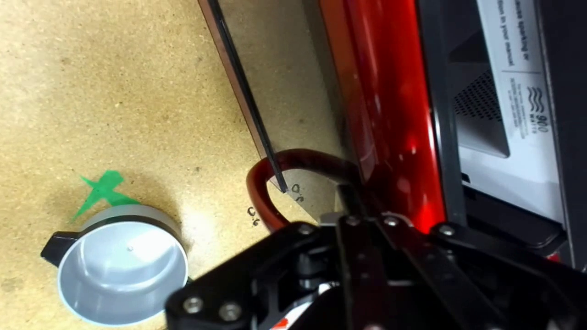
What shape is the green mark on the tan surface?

It is shaped like a cross, or an X.

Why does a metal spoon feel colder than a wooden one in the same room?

Metal conducts heat away from your hand faster than wood does, so it feels colder even at the same temperature.

how far the surface at 205,23 from the door at 390,114
I need it in cm. Digits only.

29.3

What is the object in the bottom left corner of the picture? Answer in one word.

Pot

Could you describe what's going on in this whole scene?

A black robotic gripper reaches in from the bottom of the view, close to a shiny red appliance that looks like a microwave with its door open. The appliance sits on a tan, speckled surface, where there is also a small grey container with a black handle and a green cross-shaped mark.

Compute the depth of the door at 390,114 in camera coordinates. I need it in cm. Digits only.

13.3

